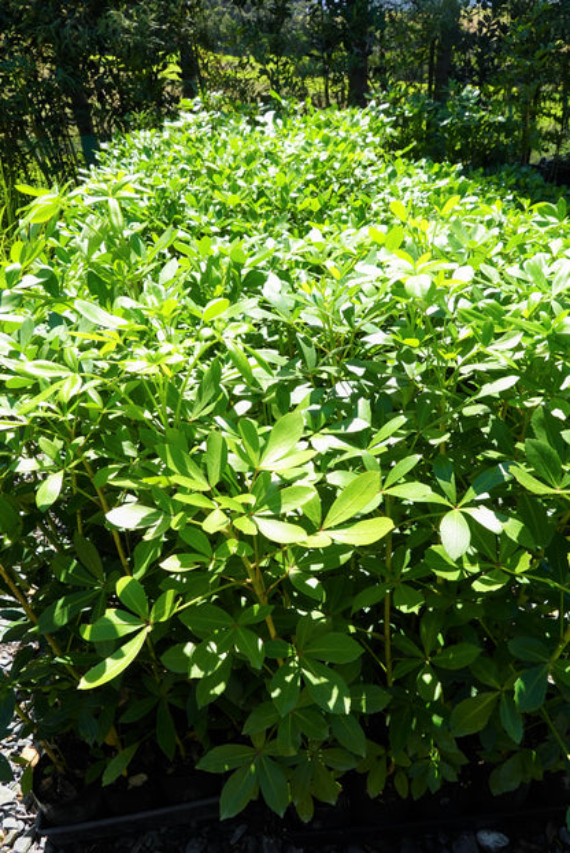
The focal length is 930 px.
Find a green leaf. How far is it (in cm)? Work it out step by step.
Pixel: (114, 663)
Edges: (78, 689), (148, 630)
Size in the image = sqrt((148 - 78)^2 + (689 - 630)^2) = 92 px
True size: about 13.0 cm
Depth = focal length * true size / size in the image = 930 * 13.0 / 92 = 131.4 cm
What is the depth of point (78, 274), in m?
1.778
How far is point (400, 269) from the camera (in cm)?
155.4
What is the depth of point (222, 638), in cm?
139.7
